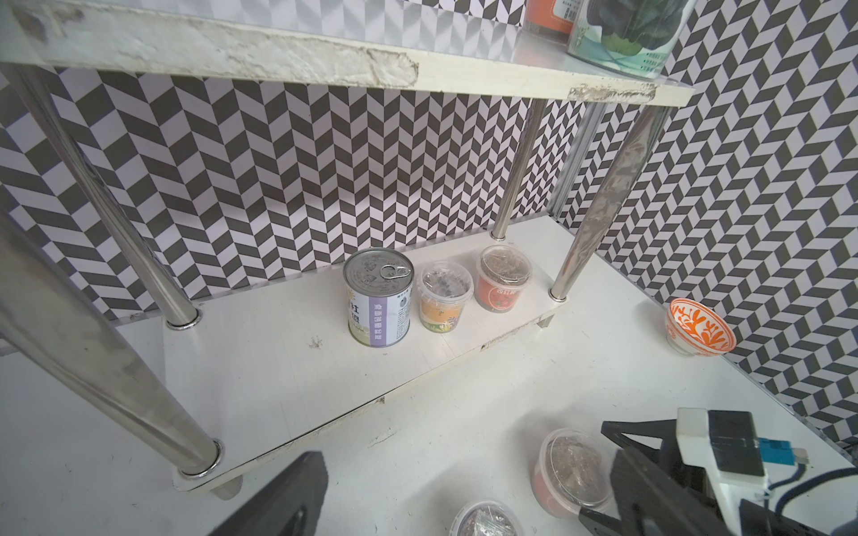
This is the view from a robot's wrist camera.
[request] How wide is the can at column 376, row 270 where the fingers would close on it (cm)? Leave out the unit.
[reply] 6.4
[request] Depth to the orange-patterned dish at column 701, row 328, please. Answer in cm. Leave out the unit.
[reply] 55.5
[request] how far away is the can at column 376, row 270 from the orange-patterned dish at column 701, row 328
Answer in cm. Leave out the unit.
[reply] 59.1
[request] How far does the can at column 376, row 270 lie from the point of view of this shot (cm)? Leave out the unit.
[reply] 32.5
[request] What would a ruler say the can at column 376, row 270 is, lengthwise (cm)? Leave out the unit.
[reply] 10.8
